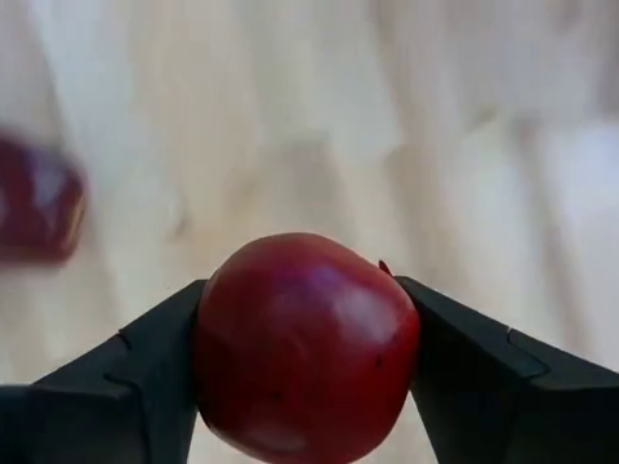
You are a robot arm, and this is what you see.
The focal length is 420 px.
| camera depth of the red apple @ [306, 347] | 73 millimetres |
| which nearer the point at [284, 267] vs the point at [602, 308] | the point at [284, 267] |
| the point at [210, 355] depth | 78 millimetres |
| more distant: the point at [216, 279] or the point at [151, 137] | the point at [151, 137] |
| measured depth of the point at [85, 125] | 207 millimetres |
| the point at [292, 210] z-depth | 234 millimetres |
| the red apple @ [306, 347] / the point at [216, 279] distance | 24 millimetres |
